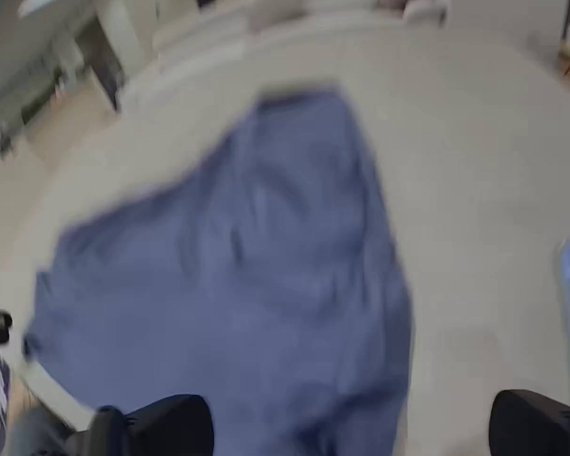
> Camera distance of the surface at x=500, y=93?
About 390 mm.
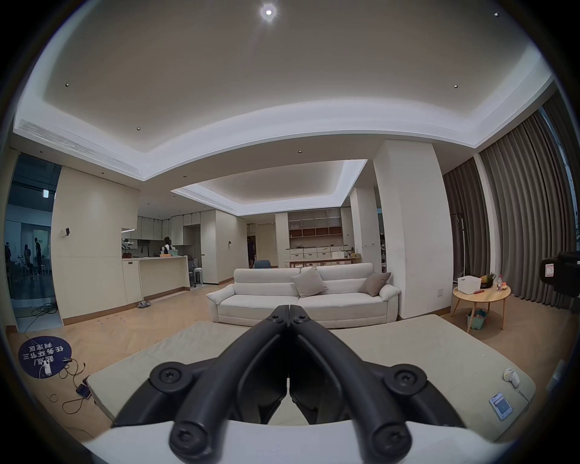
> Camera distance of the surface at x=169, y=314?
About 2318 mm.
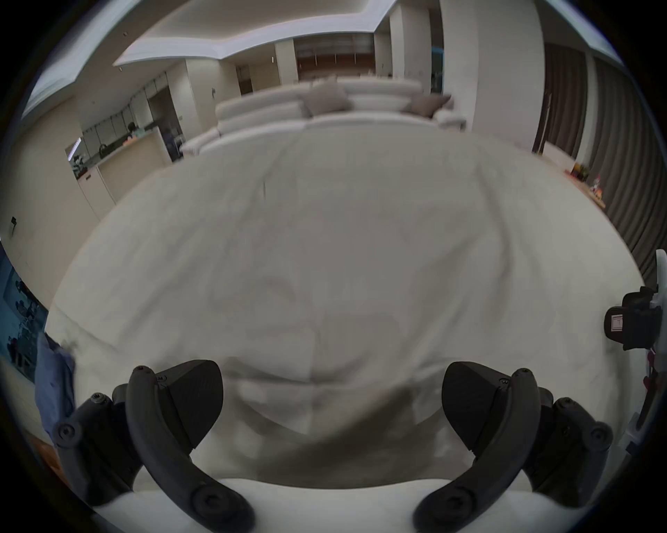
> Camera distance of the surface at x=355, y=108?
About 1185 mm.
